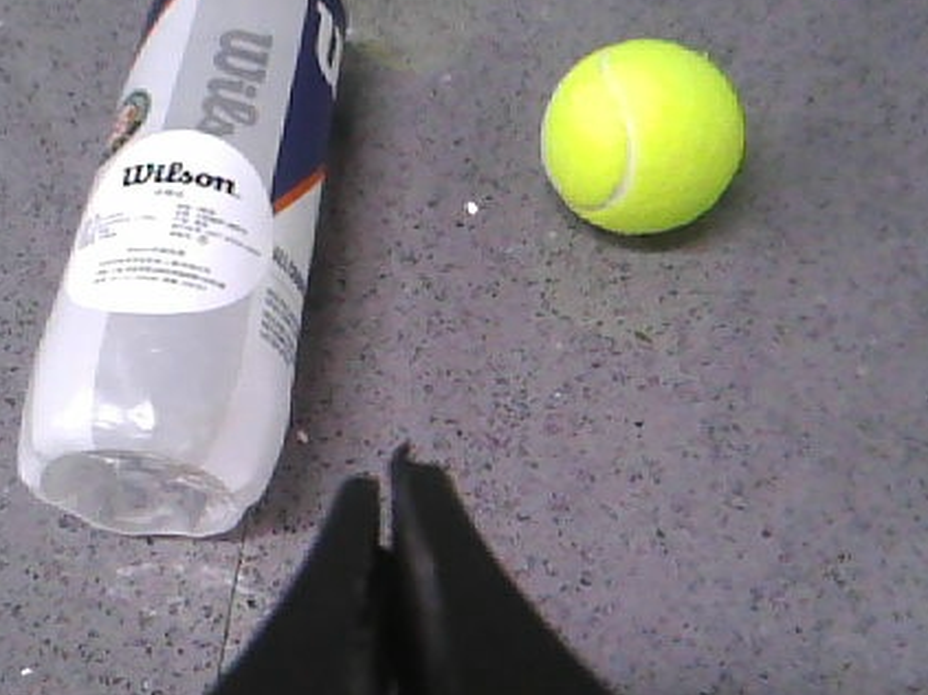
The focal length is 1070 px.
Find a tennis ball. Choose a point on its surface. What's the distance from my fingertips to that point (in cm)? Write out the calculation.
Where the fingertips would meet: pixel (395, 550), depth ≈ 11.7 cm
Tennis ball: pixel (641, 126), depth ≈ 34.2 cm
Ahead = object depth - fingertip depth = 34.2 - 11.7 = 22.5 cm
Right of the fingertips ≈ 7.9 cm
Down from the fingertips ≈ -7.4 cm
Distance = √(ahead² + right² + down²) = √(22.5² + 7.9² + (-7.4)²) = 25.0 cm
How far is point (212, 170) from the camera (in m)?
0.32
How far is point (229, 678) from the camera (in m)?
0.08
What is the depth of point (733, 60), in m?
0.44
